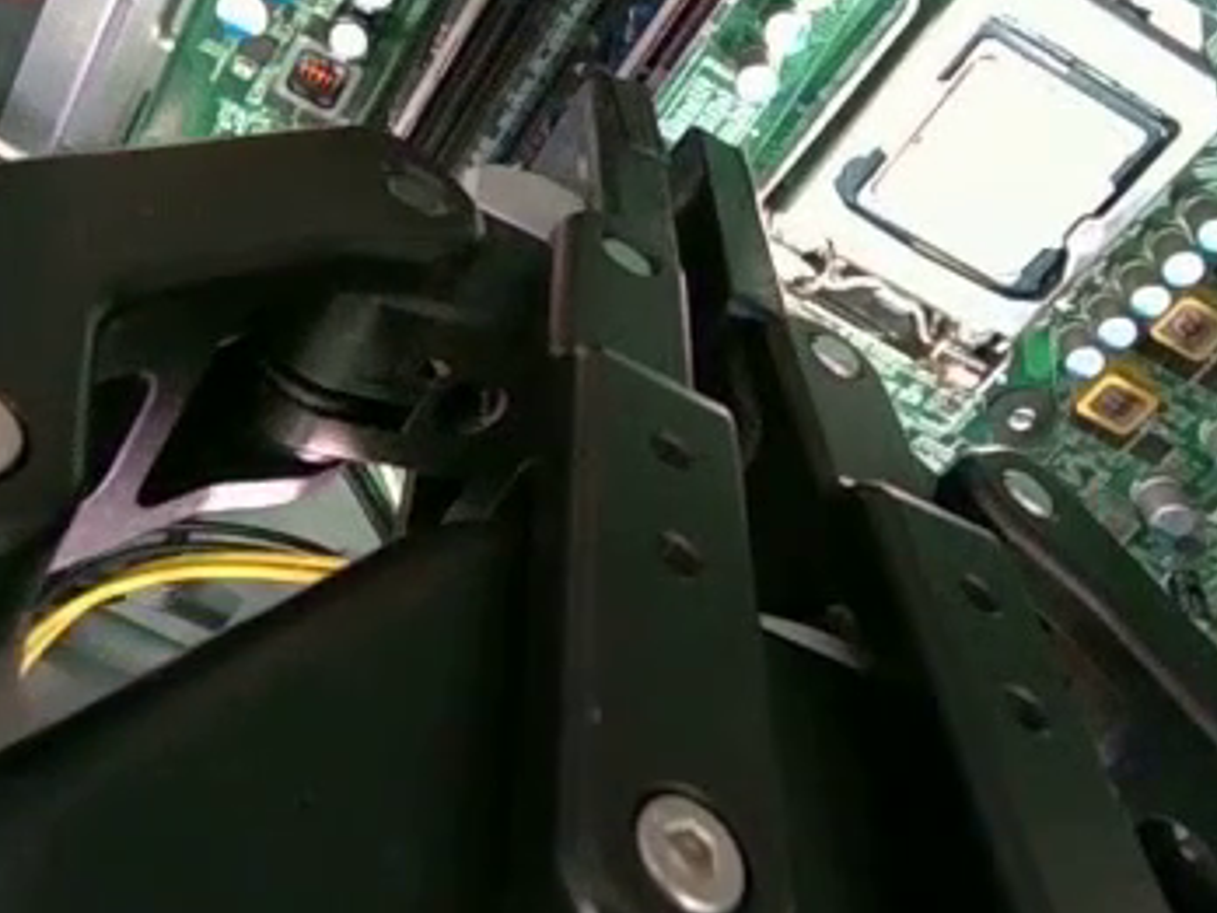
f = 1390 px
**Does the CPU socket at [1008, 138] stretch wider than 8.9 cm?**
No.

**Estimate how far from the lens the CPU socket at [1008, 138] is.**
Roughly 20.8 cm.

